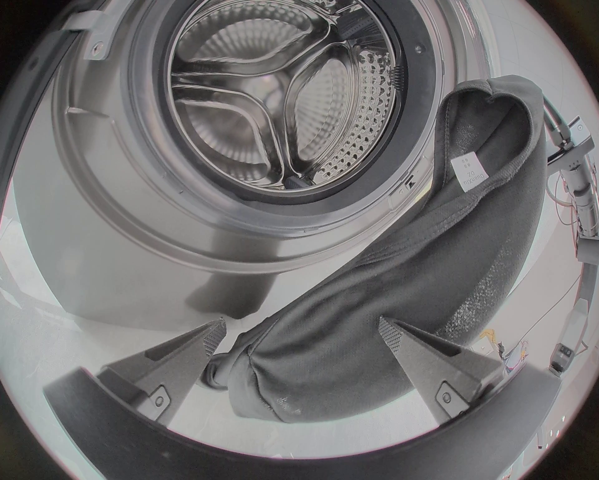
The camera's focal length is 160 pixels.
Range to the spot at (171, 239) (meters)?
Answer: 0.132 m
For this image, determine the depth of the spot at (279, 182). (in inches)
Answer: 18.1 in
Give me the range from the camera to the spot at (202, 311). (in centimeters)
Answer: 21.2 cm
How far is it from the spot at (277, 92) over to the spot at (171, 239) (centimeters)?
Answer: 36.3 cm
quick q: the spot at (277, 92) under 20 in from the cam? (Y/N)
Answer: Y
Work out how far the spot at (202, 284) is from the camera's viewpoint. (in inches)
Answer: 7.0 in
